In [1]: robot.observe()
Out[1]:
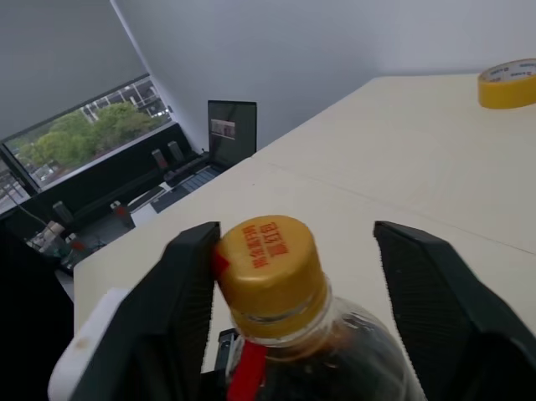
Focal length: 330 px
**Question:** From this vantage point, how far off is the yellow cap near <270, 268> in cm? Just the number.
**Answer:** 7.6

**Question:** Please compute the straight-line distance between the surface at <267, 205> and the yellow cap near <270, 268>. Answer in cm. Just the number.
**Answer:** 43.1

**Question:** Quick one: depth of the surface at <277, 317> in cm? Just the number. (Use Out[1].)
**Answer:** 7.8

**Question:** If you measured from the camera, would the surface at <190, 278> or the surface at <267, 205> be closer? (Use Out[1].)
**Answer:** surface at <190, 278>

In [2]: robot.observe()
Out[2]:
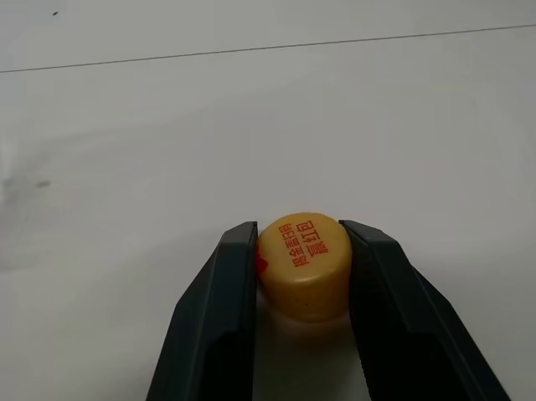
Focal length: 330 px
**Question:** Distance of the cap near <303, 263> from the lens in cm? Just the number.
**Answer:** 8.1

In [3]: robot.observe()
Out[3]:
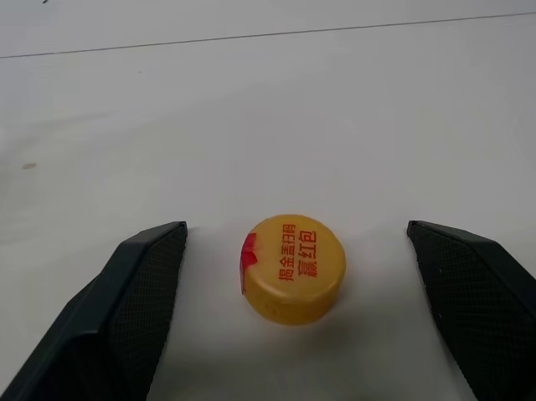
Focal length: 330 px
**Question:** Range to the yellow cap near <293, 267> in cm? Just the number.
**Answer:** 8.9

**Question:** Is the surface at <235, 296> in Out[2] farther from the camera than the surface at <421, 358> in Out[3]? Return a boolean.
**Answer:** false

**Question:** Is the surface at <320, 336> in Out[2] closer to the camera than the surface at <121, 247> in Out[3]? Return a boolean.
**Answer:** false

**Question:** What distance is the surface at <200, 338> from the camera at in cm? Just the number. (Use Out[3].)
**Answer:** 9.4

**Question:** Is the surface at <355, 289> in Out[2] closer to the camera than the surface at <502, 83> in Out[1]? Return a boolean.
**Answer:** true

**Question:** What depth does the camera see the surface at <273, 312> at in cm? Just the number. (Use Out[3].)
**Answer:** 9.2

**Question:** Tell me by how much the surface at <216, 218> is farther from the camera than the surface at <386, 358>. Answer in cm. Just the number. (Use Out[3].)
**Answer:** 2.8

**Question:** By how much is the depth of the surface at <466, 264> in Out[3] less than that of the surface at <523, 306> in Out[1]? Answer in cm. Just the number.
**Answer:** 17.0

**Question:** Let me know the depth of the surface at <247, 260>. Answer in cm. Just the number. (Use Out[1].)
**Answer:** 7.9

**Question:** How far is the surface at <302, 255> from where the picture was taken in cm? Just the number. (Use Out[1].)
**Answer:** 7.7

